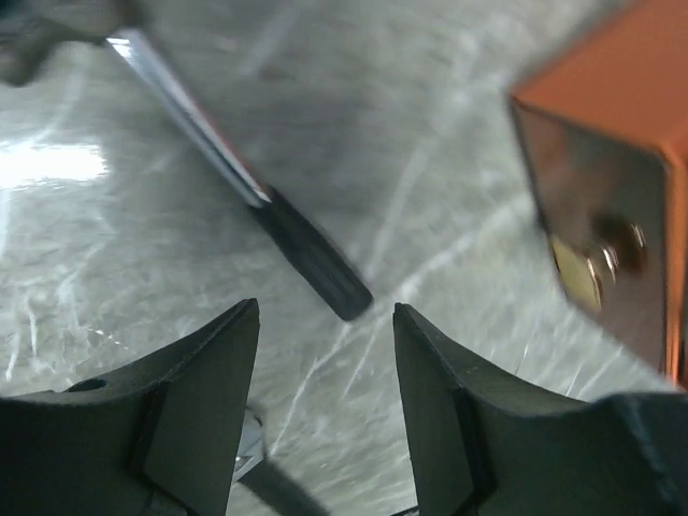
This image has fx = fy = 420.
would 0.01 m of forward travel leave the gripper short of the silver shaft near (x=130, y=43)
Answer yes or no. Yes.
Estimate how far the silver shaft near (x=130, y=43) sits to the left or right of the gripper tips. Left: 52 mm.
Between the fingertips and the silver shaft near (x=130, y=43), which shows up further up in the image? The silver shaft near (x=130, y=43).
